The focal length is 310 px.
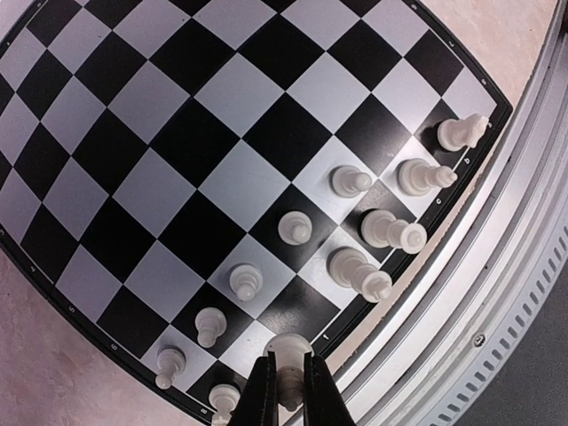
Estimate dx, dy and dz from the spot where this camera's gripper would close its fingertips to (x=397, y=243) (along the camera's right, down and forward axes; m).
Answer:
(0.045, -0.038, 0.029)

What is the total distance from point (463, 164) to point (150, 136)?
0.553 feet

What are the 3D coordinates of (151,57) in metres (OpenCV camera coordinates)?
(-0.067, -0.079, 0.135)

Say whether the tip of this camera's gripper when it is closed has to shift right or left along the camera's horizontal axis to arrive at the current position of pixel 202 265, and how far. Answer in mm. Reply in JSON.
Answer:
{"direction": "left", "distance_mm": 41}

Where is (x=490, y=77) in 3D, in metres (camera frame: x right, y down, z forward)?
(0.132, -0.087, 0.158)

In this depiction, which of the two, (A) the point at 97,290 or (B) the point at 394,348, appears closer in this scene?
(A) the point at 97,290

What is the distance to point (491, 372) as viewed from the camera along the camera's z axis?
7.53 inches

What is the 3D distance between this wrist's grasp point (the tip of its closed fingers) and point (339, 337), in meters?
0.07

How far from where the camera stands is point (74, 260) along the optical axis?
0.14 metres

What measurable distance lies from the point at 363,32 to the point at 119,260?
175 mm

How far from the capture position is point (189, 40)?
13.6 centimetres

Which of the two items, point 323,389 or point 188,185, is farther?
point 188,185

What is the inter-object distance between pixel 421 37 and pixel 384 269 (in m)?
0.13

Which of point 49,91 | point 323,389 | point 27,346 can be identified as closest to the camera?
point 323,389

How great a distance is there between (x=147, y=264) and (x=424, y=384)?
0.641 feet

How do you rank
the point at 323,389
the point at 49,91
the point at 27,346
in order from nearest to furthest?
the point at 323,389 < the point at 49,91 < the point at 27,346

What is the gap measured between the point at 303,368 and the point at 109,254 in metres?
0.11

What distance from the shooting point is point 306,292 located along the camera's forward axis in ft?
0.51

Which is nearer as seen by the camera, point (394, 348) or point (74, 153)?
point (74, 153)

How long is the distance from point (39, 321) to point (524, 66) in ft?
1.31

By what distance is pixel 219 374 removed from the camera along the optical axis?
153 mm

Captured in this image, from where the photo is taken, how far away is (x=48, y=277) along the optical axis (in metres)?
0.14

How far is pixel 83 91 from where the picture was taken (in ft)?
0.43

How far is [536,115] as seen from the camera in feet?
0.59

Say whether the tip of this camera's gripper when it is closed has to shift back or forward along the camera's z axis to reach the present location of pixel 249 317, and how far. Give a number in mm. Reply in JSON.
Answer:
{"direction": "forward", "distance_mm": 57}

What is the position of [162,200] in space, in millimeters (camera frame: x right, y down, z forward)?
(-58, -6, 142)

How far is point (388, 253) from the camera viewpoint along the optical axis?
157 millimetres
